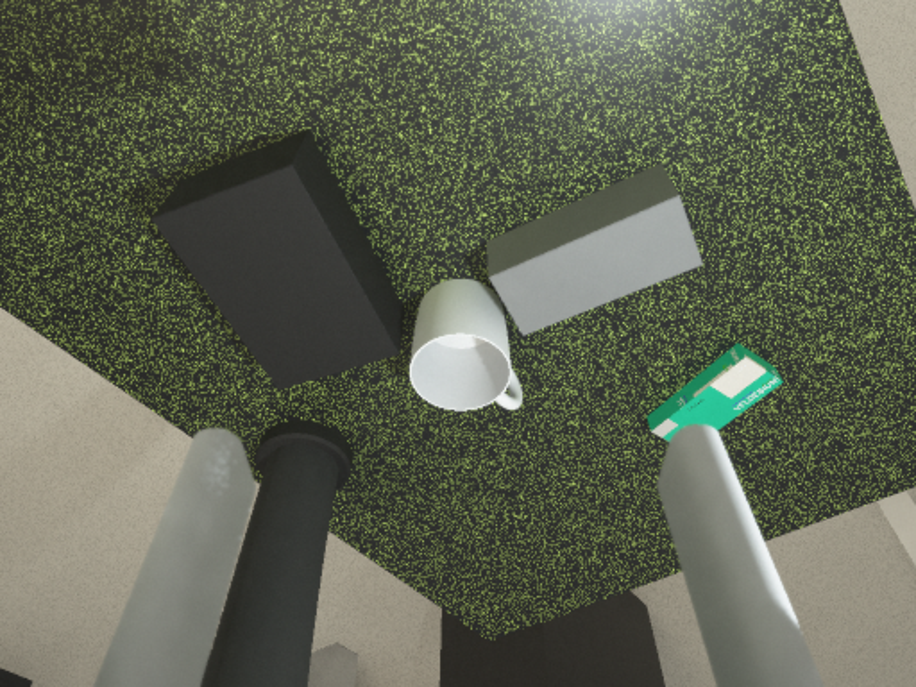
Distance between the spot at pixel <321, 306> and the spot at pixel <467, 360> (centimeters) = 14 centimetres
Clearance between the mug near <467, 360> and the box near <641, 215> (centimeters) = 1 centimetre
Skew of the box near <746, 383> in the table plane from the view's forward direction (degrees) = 34°
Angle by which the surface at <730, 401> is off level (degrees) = 0°
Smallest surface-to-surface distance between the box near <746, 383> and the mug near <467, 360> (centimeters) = 14 centimetres
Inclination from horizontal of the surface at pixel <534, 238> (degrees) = 90°
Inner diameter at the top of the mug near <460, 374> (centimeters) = 7 centimetres
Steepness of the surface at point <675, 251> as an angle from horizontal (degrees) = 0°
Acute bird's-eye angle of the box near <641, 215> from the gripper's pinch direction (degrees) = 28°
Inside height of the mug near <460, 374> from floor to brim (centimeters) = 7 centimetres
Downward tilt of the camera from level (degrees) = 51°
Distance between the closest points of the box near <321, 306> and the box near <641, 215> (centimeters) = 8 centimetres
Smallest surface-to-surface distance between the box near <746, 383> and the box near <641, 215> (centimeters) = 13 centimetres
